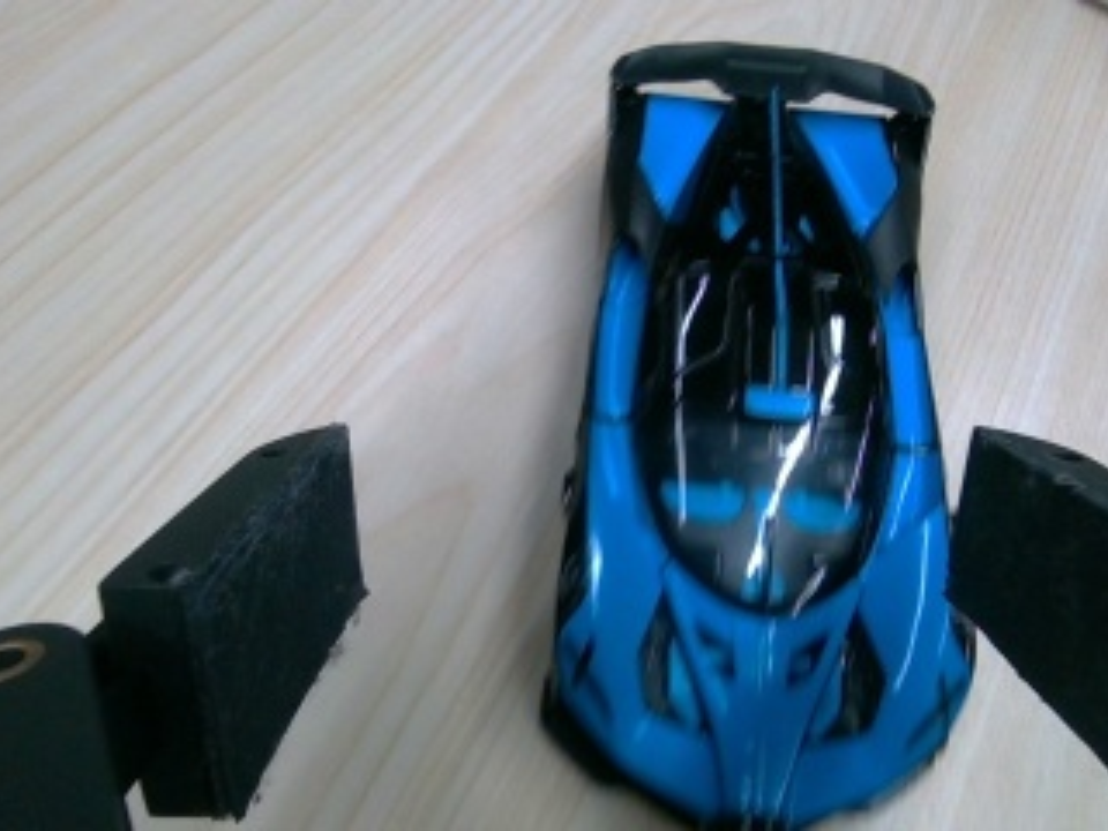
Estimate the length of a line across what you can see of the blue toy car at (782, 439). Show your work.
Physical size ≈ 6.3 cm
Edges: (583, 419), (941, 456)
Apparent size = √((941 - 583)² + (456 - 419)²) = 360 px
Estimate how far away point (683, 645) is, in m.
0.120
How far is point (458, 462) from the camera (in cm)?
15.4
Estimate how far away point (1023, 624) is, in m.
0.083
